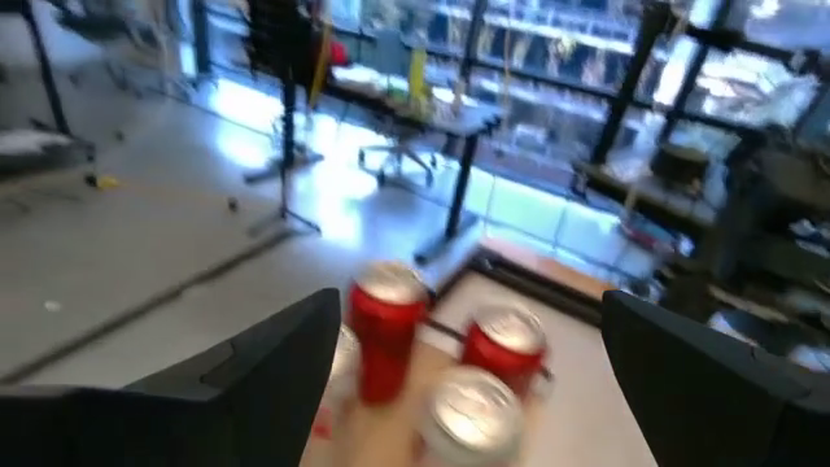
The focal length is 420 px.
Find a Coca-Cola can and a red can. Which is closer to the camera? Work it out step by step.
Coca-Cola can: at (471, 430), depth ≈ 22.9 cm
Red can: at (387, 293), depth ≈ 32.0 cm
Depths: 22.9 < 32.0
Closer to the camera: Coca-Cola can
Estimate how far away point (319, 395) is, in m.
0.094
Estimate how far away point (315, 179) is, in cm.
298.7
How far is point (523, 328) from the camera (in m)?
0.309
